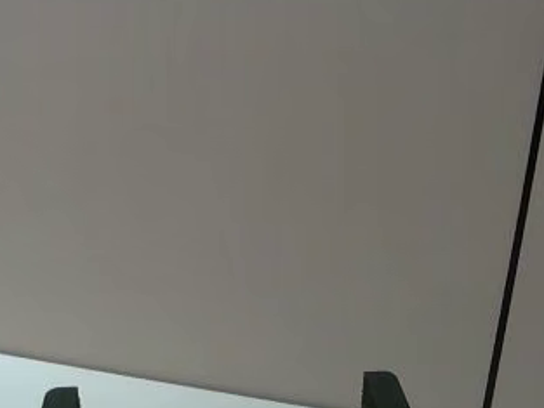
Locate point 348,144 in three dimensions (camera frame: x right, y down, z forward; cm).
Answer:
(4.5, -3.6, 41.9)

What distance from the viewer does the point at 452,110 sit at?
1.325ft

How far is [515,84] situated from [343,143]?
10.1 centimetres

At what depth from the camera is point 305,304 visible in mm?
453

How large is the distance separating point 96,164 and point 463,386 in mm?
280

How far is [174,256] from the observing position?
1.499ft

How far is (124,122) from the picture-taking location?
0.435 meters

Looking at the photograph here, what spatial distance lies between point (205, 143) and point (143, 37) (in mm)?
76

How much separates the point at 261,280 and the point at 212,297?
0.036 metres

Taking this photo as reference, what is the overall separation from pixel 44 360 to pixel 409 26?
341 mm

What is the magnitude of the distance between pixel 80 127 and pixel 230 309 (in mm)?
157

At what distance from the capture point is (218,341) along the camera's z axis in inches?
18.44

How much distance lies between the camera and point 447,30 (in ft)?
1.276

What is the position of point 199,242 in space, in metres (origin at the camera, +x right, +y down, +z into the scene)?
(-0.049, 0.025, 0.452)

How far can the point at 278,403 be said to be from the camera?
0.466m

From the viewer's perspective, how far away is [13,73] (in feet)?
1.428

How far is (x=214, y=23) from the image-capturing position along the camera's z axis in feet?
1.339

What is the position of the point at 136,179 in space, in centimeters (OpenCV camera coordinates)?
(-9.0, -1.6, 44.5)
